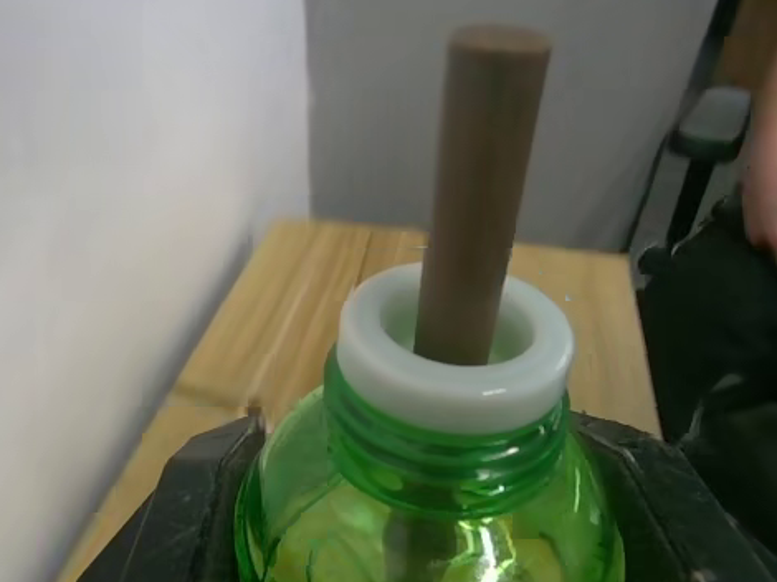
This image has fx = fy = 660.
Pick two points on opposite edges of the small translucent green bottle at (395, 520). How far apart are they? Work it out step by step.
Actual size ≈ 4.1 cm
Endpoints: (236, 523), (610, 517)
Size in pixels = √((610 − 236)² + (523 − 517)²) = 374 px
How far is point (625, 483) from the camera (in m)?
0.073
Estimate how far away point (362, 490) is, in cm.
6.6
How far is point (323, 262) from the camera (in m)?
0.522
